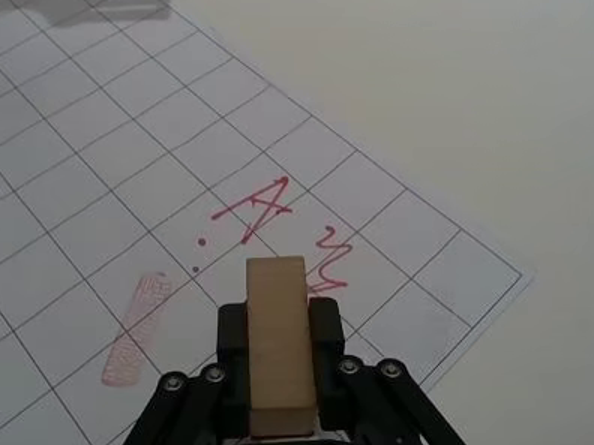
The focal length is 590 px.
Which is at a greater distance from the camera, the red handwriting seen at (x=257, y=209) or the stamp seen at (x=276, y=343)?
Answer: the red handwriting
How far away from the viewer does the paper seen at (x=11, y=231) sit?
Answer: 9.0 in
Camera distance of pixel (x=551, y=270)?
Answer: 8.8 in
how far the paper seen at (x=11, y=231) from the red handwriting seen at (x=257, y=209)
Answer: 3.9 in
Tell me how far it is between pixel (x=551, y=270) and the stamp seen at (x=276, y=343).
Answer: 4.7 in
